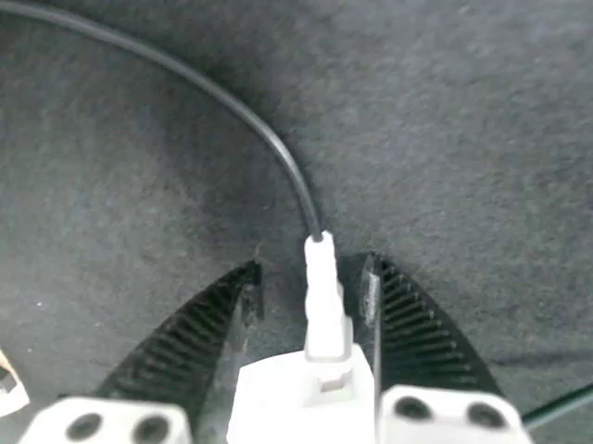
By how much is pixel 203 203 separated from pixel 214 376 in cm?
6.3

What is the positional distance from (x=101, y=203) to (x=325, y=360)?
0.094 meters

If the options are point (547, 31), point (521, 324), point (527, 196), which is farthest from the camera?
point (521, 324)

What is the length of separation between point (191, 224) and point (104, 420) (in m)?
0.077

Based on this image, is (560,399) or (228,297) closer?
(228,297)

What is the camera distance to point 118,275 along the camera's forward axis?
16.7 centimetres

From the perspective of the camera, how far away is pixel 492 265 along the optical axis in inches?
4.99

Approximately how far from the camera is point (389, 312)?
0.106m

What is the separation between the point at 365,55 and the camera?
10.3 cm

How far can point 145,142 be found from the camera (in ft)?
0.430

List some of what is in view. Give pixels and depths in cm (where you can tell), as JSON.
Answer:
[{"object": "black cord", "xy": [232, 106]}, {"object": "white connector", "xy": [323, 305], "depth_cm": 13.4}]

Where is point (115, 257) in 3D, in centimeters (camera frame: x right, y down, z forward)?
(-6.7, 1.6, 16.1)

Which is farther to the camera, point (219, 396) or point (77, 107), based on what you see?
point (77, 107)

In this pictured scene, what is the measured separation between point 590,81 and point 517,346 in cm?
8.7

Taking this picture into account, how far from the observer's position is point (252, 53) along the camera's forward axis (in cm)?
10.9

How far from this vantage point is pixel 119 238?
0.155 m

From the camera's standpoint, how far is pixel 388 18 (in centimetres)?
9.8

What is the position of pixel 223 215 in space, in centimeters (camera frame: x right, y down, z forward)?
(-2.2, 0.0, 14.0)
